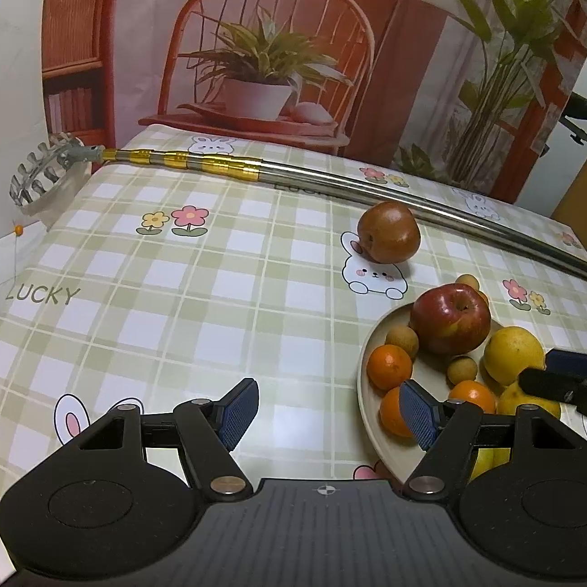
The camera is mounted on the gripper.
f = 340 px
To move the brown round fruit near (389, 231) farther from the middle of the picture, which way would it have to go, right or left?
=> right
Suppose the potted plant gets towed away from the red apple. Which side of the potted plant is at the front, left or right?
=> left
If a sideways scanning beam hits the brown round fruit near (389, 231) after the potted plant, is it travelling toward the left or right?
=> right
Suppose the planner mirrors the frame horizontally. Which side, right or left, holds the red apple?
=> left
